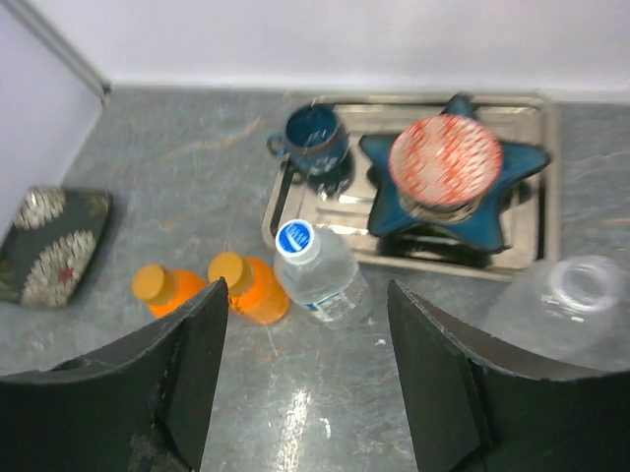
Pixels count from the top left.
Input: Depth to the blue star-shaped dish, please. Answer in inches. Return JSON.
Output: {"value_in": 16.9}
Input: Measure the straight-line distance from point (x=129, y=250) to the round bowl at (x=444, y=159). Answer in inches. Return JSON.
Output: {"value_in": 18.1}
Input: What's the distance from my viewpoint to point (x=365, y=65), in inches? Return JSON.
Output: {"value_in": 22.3}
